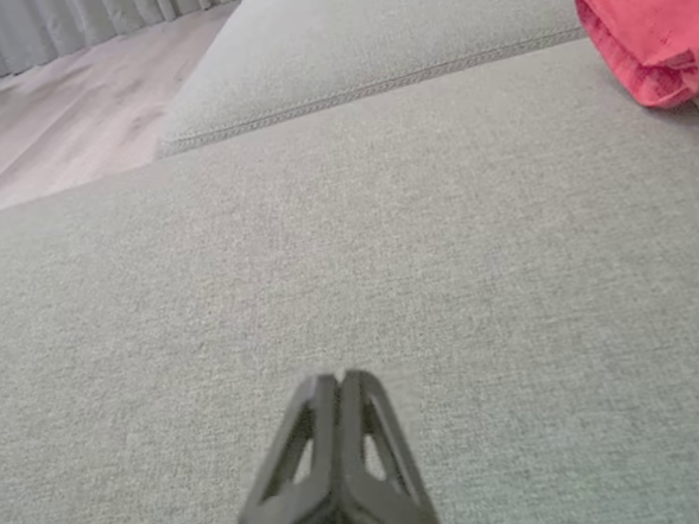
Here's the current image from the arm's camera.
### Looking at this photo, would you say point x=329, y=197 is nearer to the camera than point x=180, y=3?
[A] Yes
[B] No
[A]

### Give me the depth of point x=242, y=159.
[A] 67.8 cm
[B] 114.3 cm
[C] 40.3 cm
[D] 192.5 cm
[C]

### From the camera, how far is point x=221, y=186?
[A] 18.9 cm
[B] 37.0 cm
[B]

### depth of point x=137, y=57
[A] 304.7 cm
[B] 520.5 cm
[A]

